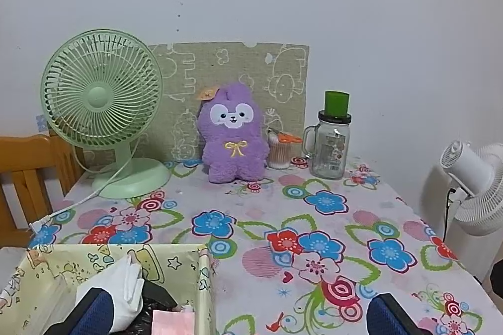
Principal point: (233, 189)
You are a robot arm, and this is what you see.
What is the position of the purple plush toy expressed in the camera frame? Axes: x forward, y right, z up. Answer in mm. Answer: (609, -12, 129)
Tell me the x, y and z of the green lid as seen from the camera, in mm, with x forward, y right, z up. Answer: (582, 202, 204)
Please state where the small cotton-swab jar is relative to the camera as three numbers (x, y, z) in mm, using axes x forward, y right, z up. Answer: (676, 93, 117)
